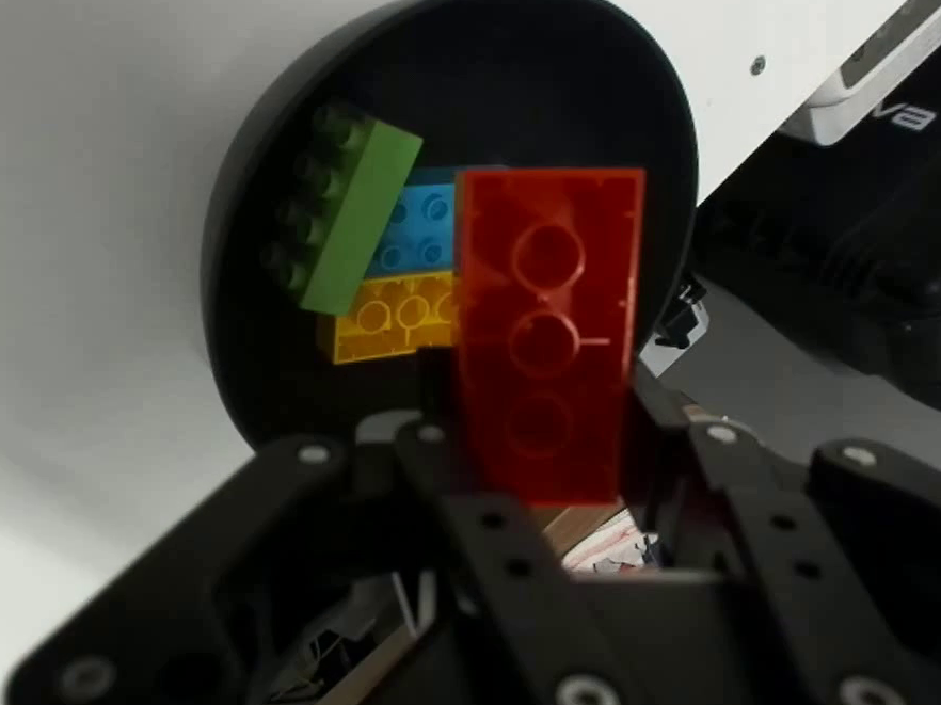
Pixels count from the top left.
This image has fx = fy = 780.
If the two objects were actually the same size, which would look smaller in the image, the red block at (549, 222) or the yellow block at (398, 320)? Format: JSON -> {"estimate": "the yellow block"}
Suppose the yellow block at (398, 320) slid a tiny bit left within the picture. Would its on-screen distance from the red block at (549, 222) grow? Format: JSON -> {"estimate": "yes"}
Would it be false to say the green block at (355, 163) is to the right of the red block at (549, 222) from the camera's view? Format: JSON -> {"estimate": "yes"}
